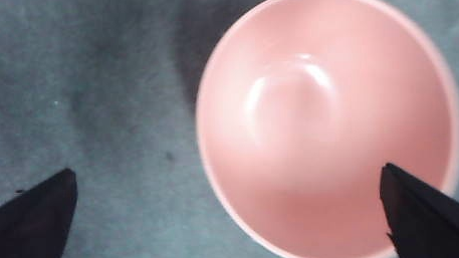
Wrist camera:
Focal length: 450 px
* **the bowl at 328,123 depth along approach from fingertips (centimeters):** 12.2
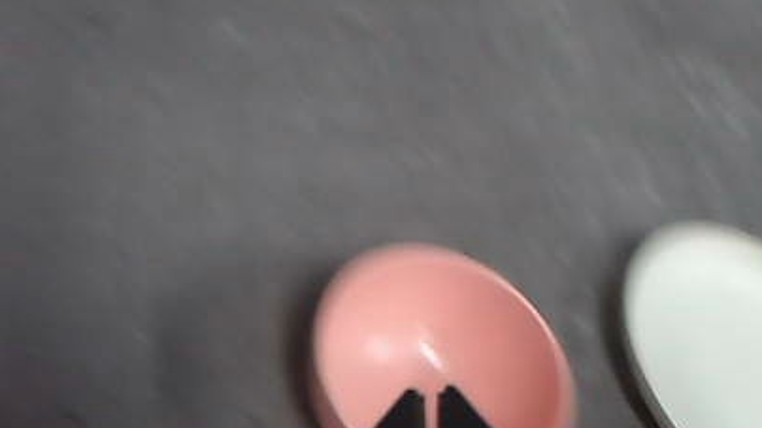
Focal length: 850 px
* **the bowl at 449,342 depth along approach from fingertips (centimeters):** 27.1
